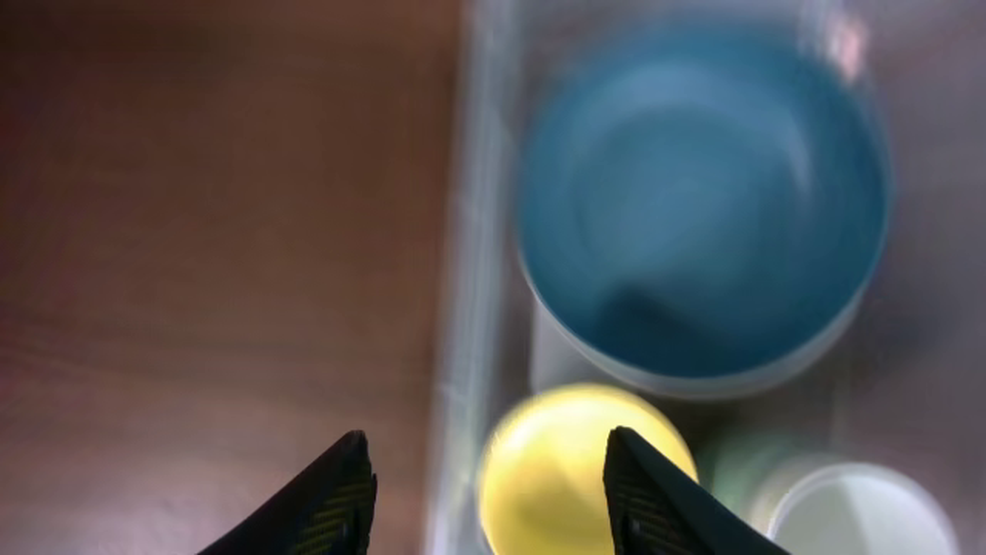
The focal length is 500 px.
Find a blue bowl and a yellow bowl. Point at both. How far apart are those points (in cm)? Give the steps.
Blue bowl: pixel (703, 199), depth ≈ 32.7 cm
Yellow bowl: pixel (543, 494), depth ≈ 29.8 cm
Difference in the image plane ≈ 21.0 cm
Depth difference = 32.7 − 29.8 = 2.9 cm
Distance = √(difference in the image plane² + depth difference²) = √(21.0² + 2.9²) = 21.2 cm
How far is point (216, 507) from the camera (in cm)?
35.6
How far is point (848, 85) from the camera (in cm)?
27.2
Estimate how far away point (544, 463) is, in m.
0.300
